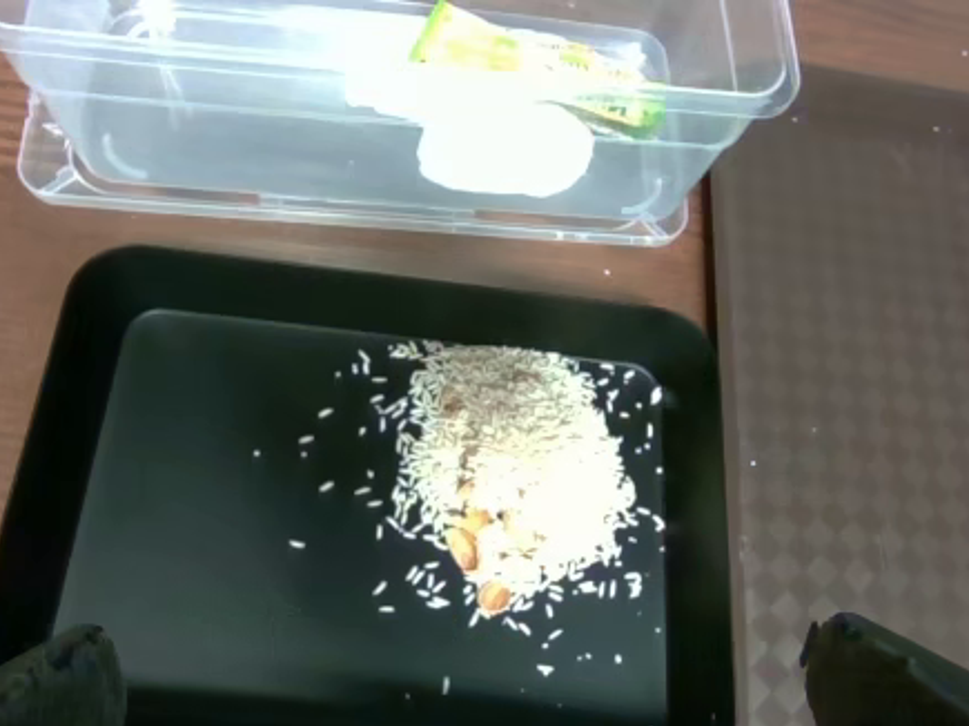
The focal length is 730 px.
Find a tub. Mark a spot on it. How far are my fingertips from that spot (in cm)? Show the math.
Where the fingertips would meet: pixel (450, 658), depth ≈ 9.5 cm
Tub: pixel (74, 134), depth ≈ 30.5 cm
Forward = object depth - fingertip depth = 30.5 - 9.5 = 21.0 cm
Right of the fingertips ≈ -16.2 cm
Down from the fingertips ≈ -14.8 cm
Straight-line distance = sqrt(forward^2 + right^2 + down^2) = sqrt(21.0^2 + (-16.2)^2 + (-14.8)^2) = 30.4 cm
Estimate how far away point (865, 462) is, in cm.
34.5
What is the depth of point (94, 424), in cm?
30.2
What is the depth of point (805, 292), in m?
0.374
